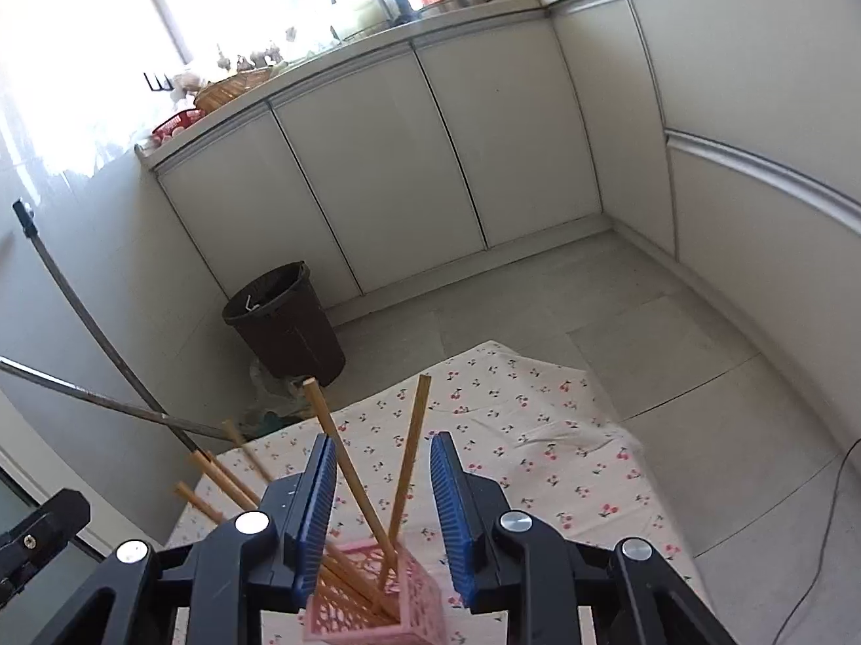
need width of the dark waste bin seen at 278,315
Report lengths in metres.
0.215 metres.

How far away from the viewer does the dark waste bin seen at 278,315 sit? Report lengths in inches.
37.0 inches.

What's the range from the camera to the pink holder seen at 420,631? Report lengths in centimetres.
22.5 centimetres.

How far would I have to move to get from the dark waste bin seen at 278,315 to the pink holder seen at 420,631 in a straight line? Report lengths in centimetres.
81.2 centimetres.

